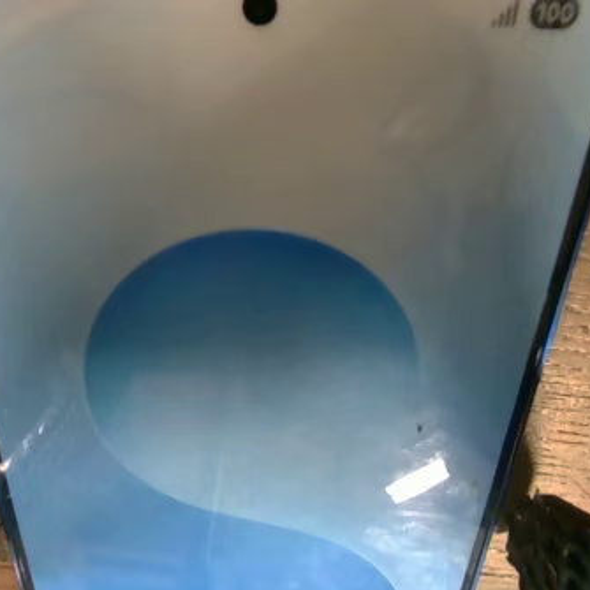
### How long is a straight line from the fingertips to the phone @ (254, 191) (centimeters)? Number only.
5.6

